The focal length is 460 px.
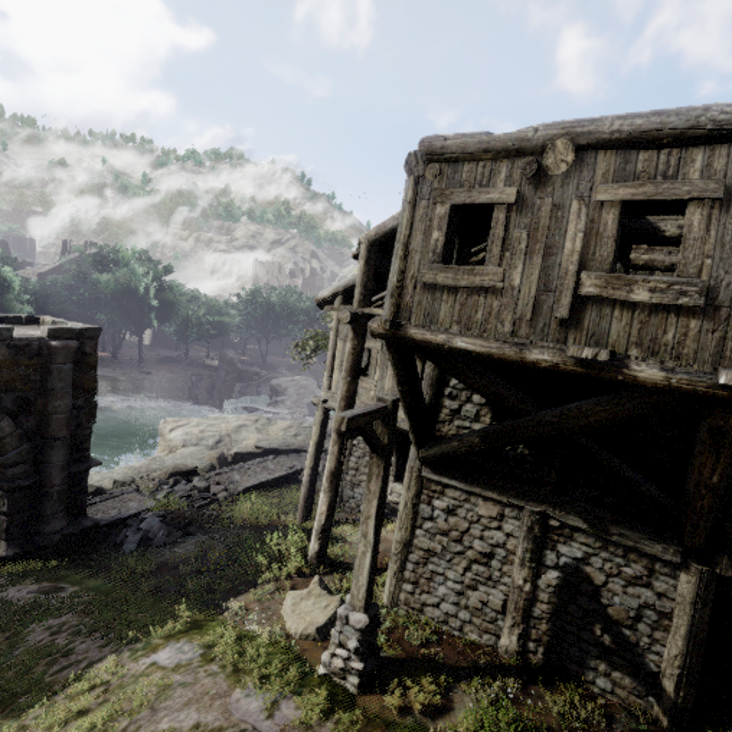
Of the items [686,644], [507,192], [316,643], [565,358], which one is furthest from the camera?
[316,643]

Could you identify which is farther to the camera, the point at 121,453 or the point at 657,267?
the point at 121,453

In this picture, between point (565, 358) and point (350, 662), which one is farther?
point (350, 662)

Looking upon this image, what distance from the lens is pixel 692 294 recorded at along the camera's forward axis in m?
5.12

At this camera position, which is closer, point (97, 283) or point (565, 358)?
point (565, 358)

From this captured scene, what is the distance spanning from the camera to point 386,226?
10.0 meters

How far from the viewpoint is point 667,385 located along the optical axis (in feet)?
17.2

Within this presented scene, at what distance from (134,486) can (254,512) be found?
7.22 m

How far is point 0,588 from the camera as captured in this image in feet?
33.2

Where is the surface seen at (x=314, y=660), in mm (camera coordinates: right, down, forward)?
(-877, 5149, 8298)

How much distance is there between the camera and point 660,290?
529 centimetres

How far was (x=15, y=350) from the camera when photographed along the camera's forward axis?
10999 mm

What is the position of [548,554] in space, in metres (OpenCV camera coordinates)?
(3.25, 3.32, 8.18)

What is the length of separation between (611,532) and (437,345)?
4.29m

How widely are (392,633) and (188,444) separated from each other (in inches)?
780

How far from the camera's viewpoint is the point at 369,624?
7737 mm

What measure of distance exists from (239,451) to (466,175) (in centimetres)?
2020

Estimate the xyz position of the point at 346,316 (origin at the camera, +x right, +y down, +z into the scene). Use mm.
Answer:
(-419, -1142, 10404)

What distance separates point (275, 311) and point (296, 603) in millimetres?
61054

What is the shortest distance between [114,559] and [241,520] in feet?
12.0

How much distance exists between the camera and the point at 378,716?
6985 mm

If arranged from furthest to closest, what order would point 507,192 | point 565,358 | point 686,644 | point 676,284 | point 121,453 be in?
point 121,453 → point 686,644 → point 507,192 → point 565,358 → point 676,284

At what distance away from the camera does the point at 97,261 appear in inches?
1934
